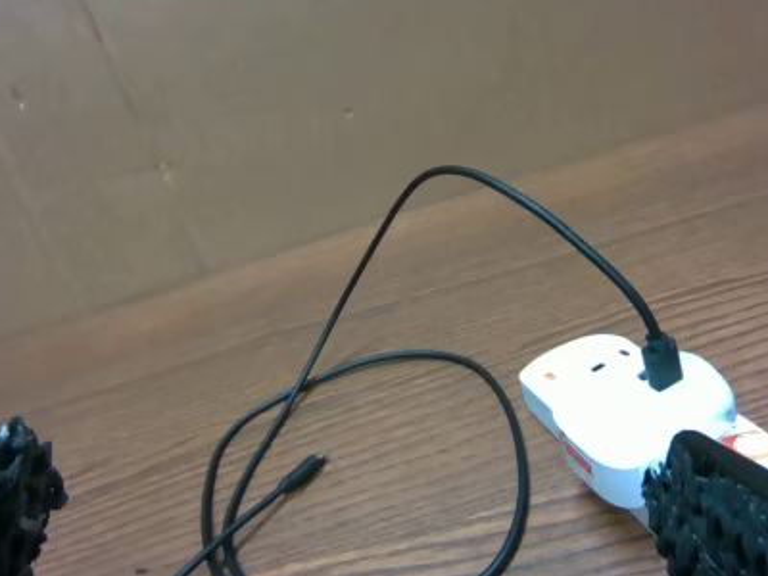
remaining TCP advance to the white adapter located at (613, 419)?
The remaining forward travel before the fingers are even with the white adapter located at (613, 419) is 13.4 centimeters.
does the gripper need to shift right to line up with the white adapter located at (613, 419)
Yes.
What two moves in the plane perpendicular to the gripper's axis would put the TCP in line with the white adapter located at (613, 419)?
The sideways and vertical offset from the gripper's axis to the white adapter located at (613, 419) is 10.5 centimeters right and 10.9 centimeters down.
